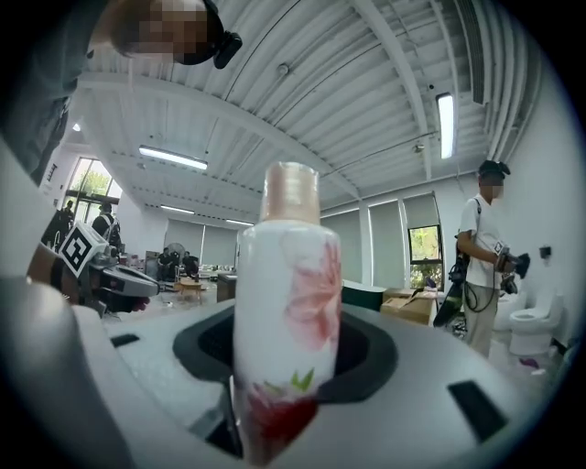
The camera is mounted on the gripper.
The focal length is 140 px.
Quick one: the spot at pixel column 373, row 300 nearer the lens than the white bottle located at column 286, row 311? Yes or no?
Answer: no
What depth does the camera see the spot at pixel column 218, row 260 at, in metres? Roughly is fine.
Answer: approximately 5.90 m
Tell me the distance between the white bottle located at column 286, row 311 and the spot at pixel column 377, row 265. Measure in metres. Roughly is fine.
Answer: approximately 3.59 m
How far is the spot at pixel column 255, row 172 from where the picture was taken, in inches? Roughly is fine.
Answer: approximately 105 in
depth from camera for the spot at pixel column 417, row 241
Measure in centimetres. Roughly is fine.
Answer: approximately 235 cm
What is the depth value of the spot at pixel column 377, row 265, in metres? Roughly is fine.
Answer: approximately 2.90 m
